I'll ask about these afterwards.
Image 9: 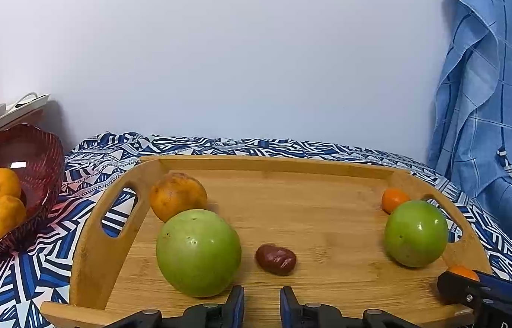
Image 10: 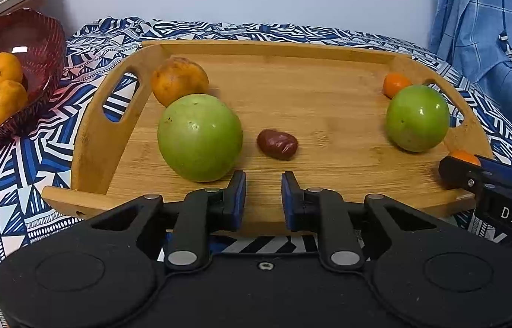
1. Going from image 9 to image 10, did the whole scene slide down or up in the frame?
up
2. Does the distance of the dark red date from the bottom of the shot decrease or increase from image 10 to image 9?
decrease
